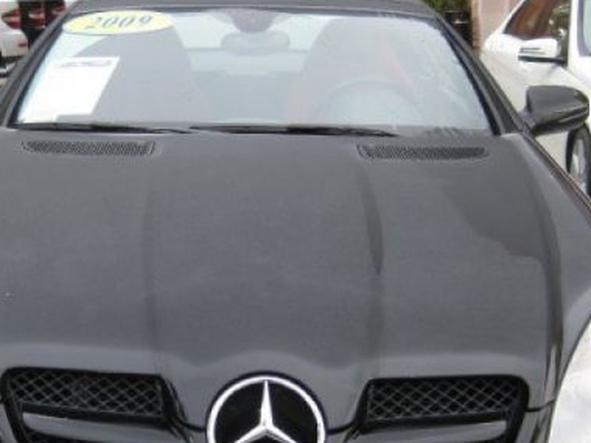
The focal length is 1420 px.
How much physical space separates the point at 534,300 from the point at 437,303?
21 centimetres

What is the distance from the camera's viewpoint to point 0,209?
126 inches

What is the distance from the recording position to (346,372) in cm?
263

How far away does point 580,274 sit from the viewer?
9.85 ft

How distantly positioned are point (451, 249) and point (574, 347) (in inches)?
14.8

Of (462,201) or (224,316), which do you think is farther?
(462,201)

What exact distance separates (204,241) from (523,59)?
5.59 m

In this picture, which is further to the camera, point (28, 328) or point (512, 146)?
point (512, 146)

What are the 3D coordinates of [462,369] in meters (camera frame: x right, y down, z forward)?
(0.31, 0.28, 2.67)

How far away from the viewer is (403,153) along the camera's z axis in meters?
3.61

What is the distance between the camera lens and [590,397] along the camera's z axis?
2.74 meters

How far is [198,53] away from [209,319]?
62.5 inches

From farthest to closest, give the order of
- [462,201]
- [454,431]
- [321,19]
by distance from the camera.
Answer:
[321,19] → [462,201] → [454,431]

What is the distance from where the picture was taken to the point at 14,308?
278 cm

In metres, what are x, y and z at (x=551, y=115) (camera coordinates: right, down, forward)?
(0.81, -0.33, 4.58)

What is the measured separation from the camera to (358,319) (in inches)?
109

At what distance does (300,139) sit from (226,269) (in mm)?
862

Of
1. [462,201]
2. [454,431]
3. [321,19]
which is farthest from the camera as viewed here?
[321,19]

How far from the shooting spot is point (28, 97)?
4.00 meters

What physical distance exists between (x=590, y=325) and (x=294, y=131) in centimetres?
121

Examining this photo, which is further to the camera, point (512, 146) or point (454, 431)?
point (512, 146)

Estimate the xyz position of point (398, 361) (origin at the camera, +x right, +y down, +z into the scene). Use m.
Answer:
(0.19, 0.26, 2.66)

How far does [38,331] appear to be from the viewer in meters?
2.71
